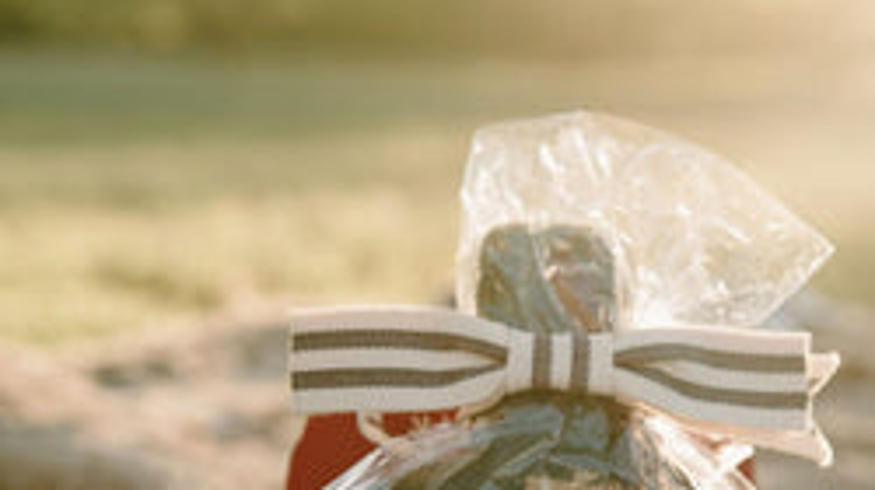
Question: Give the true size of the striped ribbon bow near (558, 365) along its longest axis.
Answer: 18 centimeters

